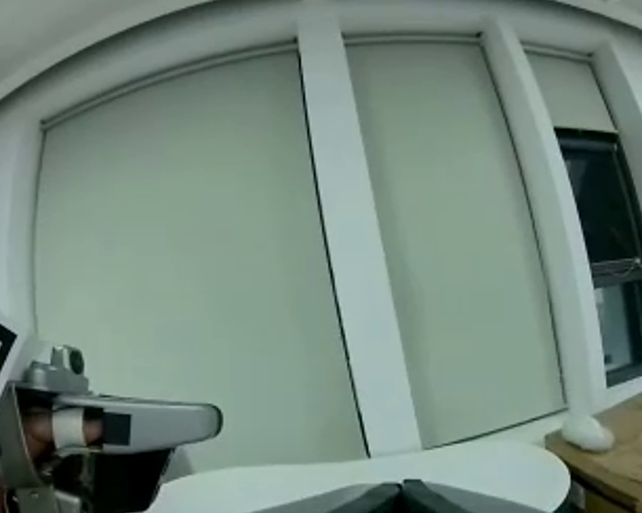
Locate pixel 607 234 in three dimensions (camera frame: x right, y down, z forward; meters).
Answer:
(1.561, -0.204, 1.349)

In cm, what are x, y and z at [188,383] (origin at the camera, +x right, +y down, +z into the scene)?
(-59.1, 51.8, 130.8)

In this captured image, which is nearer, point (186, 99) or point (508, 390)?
point (508, 390)

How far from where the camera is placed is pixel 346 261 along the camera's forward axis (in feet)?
3.950

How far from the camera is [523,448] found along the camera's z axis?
796 mm

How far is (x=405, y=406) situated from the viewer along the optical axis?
1.063m

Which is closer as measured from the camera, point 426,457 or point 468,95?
point 426,457

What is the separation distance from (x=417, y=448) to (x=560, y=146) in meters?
1.754

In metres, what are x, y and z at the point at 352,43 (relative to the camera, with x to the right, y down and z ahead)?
(0.115, -1.141, 1.614)

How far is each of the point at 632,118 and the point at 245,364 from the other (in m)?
2.487

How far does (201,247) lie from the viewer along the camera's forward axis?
4.705ft

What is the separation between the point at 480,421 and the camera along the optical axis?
3.799 ft

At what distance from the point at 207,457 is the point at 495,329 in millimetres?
1408

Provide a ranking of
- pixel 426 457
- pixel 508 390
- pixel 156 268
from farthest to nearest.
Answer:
pixel 156 268 → pixel 508 390 → pixel 426 457

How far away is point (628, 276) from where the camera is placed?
128.0cm

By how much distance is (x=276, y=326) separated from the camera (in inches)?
52.33

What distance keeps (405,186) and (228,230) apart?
0.798 metres

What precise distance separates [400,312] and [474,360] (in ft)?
1.309

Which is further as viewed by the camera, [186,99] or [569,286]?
[186,99]

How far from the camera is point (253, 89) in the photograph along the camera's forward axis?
1.596m

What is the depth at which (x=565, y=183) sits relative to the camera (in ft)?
3.816

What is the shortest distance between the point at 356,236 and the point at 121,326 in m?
1.123

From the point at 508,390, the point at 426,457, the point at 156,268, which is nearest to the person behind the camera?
the point at 426,457
